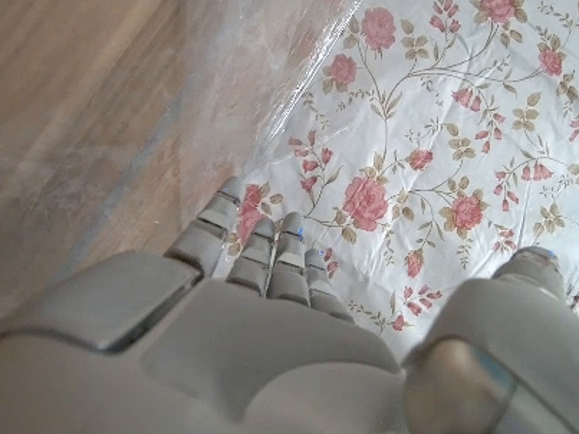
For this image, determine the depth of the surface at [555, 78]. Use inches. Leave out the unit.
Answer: 20.4
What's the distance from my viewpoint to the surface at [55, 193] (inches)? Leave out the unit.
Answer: 7.9
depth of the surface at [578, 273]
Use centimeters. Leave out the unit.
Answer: 52.6
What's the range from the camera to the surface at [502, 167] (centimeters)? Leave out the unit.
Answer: 54.2
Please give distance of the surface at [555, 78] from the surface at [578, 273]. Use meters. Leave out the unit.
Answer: 0.328
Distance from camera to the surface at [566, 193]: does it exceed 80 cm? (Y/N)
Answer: N.
